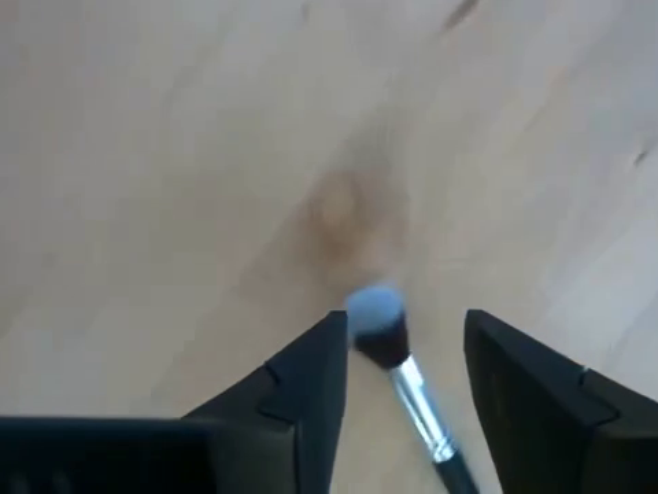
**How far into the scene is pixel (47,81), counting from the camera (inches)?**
5.1 in.

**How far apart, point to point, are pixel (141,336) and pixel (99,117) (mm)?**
70 mm.

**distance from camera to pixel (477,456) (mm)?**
194 mm.

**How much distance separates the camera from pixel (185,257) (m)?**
0.148 m.

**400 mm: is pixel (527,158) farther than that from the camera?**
No.

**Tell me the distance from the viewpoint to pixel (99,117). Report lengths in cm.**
13.3 cm.

